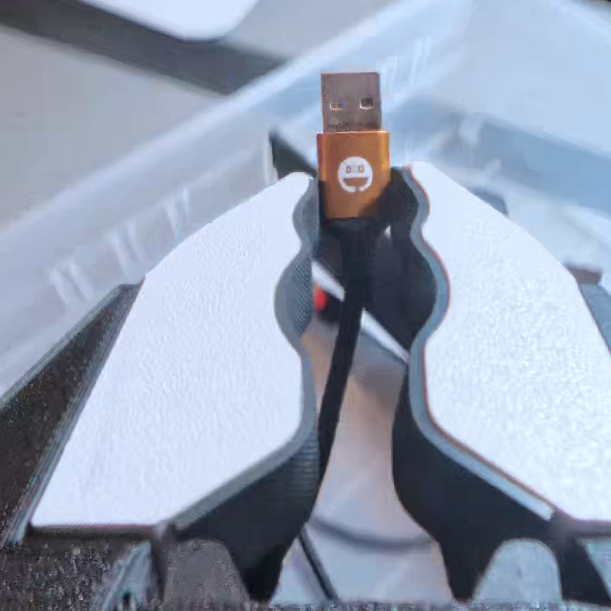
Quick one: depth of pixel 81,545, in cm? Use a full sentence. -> The range from the camera to pixel 81,545 is 6.8 cm.
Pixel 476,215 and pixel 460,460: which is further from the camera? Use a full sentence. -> Measured from the camera, the farther of pixel 476,215 and pixel 460,460 is pixel 476,215.
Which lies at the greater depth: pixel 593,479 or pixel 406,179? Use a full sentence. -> Depth comparison of pixel 593,479 and pixel 406,179: the farther is pixel 406,179.
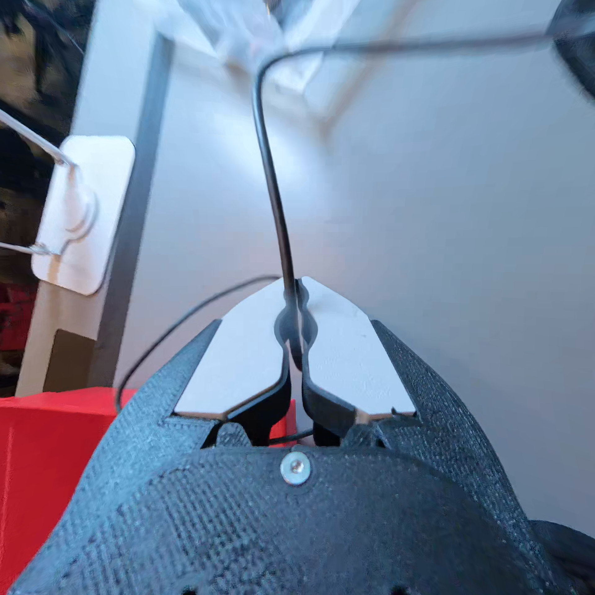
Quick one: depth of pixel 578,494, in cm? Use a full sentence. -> The range from the camera to pixel 578,494 is 17.0 cm.
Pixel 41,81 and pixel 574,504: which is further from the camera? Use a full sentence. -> Measured from the camera, the farther of pixel 41,81 and pixel 574,504 is pixel 41,81.
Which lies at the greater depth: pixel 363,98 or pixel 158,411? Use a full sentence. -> Depth comparison of pixel 363,98 and pixel 158,411: the farther is pixel 363,98.
